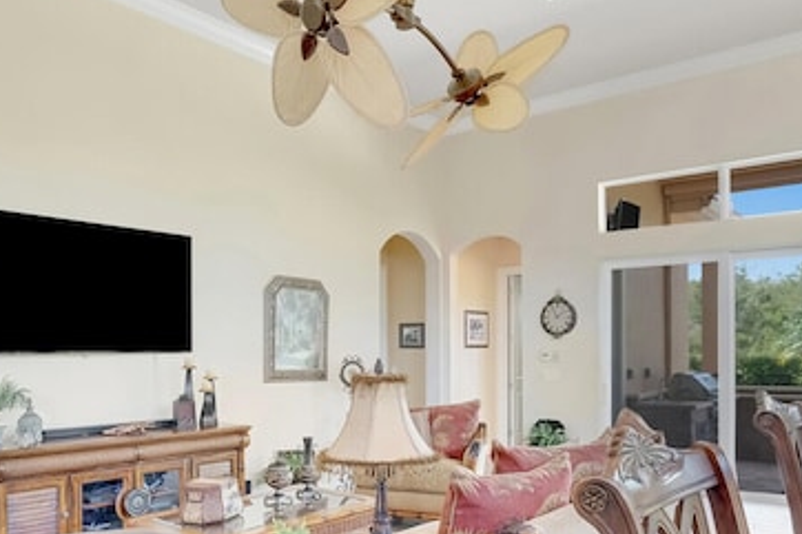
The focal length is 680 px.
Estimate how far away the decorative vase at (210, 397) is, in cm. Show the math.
Opposite edges: (209, 372), (209, 428)
Real span ≈ 41.6 cm
Apparent span = 428 − 372 = 56 px
Depth = focal length × real span / apparent span = 680 × 41.6 / 56 = 505.1 cm
